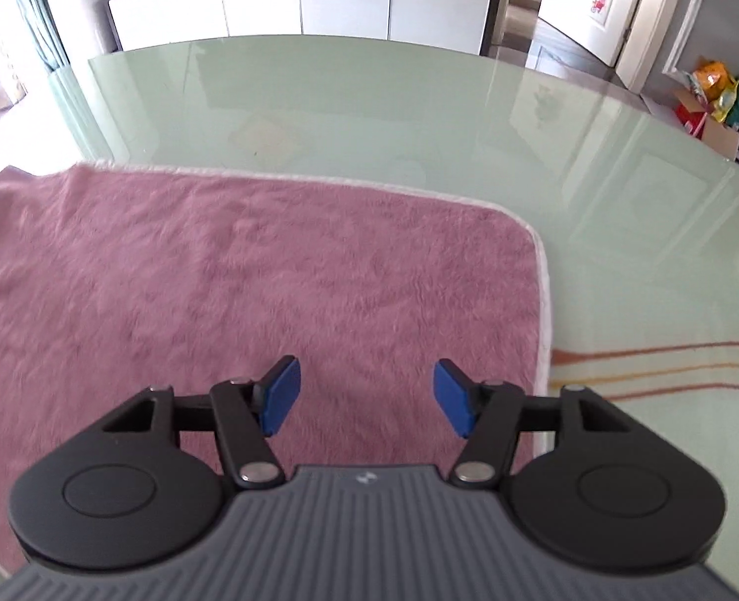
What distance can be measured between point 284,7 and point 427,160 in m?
1.44

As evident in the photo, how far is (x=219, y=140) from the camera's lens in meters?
0.24

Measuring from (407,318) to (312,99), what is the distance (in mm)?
209

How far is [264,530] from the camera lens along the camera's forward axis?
0.148 ft

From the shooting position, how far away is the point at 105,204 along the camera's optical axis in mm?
206

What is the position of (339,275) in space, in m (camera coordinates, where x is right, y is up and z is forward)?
(-0.015, 0.012, 0.182)

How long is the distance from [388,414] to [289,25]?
5.232 feet

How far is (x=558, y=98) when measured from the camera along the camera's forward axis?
30.2 centimetres

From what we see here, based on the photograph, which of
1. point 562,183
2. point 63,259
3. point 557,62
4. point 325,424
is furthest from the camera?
point 557,62

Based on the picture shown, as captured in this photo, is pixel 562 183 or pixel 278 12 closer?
pixel 562 183

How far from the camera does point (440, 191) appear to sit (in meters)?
0.22

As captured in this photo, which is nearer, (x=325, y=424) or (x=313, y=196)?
(x=325, y=424)

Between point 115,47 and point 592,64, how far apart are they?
2748mm

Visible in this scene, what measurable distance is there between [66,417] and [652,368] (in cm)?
32.0

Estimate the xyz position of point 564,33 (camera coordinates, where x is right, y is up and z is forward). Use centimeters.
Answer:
(124.1, 166.8, 163.3)

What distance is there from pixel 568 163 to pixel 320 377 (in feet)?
0.80

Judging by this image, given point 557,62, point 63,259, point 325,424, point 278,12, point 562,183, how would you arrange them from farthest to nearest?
point 557,62 → point 278,12 → point 562,183 → point 63,259 → point 325,424

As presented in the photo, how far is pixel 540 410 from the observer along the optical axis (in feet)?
0.29

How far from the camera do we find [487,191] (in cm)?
22.2

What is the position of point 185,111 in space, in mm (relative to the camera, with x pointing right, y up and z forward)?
(-163, 165, 266)

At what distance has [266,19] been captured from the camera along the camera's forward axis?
3.810 feet

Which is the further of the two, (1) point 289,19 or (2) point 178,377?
(1) point 289,19

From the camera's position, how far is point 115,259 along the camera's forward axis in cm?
18.4
